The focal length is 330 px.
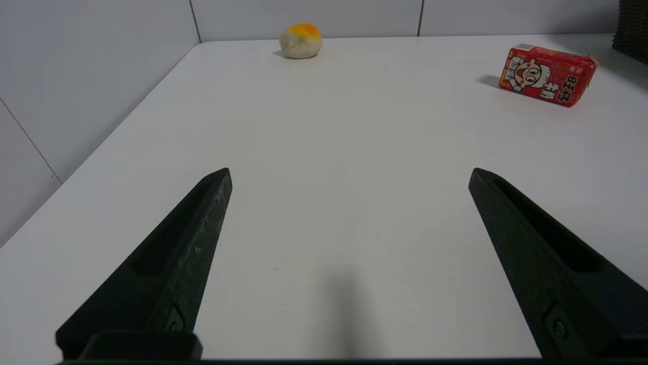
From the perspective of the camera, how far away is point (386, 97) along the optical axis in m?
0.407

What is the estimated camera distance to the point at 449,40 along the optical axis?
55.7cm

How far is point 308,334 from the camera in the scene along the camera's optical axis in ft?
0.631

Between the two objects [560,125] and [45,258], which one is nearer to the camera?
[45,258]

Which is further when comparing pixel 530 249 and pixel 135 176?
pixel 135 176

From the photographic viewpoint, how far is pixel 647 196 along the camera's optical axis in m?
0.266

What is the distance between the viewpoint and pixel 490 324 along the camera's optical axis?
0.193 metres

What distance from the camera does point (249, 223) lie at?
0.851ft

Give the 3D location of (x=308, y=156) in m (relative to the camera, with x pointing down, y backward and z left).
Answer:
(-0.023, -0.321, 0.012)

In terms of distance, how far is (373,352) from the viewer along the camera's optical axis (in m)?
0.184

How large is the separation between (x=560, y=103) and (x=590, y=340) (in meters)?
0.397

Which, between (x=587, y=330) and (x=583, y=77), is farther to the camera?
(x=583, y=77)

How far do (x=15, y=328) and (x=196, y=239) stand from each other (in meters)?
0.205

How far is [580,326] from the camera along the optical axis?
7.0 centimetres

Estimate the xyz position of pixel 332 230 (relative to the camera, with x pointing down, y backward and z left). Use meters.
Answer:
(0.039, -0.251, -0.009)

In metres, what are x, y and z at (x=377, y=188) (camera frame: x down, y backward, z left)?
(0.007, -0.284, -0.050)

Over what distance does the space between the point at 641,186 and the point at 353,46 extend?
1.371ft

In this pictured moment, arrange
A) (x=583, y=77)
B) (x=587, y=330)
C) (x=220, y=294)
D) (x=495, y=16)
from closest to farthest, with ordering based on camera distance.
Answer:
(x=587, y=330), (x=220, y=294), (x=583, y=77), (x=495, y=16)

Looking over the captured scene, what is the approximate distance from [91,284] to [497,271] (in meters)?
0.275

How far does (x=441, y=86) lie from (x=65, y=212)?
0.429 meters

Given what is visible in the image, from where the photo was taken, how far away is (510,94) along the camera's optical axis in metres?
0.399

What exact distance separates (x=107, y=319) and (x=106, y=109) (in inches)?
14.89

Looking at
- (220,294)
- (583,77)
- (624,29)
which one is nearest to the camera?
(220,294)
